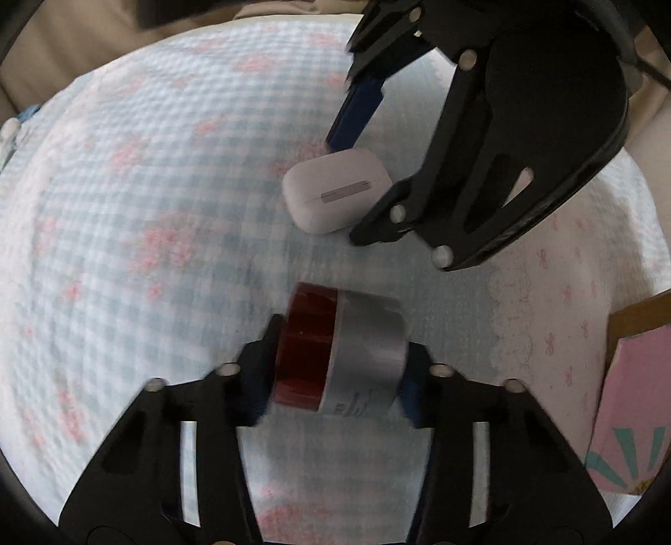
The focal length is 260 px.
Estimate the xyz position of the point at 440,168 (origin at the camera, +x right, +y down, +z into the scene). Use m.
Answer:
(0.030, -0.026, 0.065)

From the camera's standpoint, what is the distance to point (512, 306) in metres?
0.121

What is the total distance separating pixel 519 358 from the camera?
4.37 inches

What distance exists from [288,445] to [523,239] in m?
0.180

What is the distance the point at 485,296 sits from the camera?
0.123 m

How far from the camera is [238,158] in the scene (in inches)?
5.60

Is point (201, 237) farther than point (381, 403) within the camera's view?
Yes

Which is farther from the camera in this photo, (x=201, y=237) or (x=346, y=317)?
(x=201, y=237)

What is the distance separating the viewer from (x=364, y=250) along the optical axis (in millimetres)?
128

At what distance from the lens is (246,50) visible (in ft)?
0.636

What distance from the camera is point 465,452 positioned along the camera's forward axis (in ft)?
0.138

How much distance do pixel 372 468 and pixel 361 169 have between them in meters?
0.146

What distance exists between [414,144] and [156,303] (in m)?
0.184

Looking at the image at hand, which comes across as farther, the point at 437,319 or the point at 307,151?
the point at 307,151

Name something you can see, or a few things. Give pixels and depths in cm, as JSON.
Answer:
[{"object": "red cap", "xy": [305, 349], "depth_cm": 7.9}, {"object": "white earbud case", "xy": [335, 194], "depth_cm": 11.7}]

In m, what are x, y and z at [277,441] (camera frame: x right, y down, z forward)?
(-0.026, 0.082, 0.093)

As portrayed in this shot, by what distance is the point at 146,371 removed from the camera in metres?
0.097
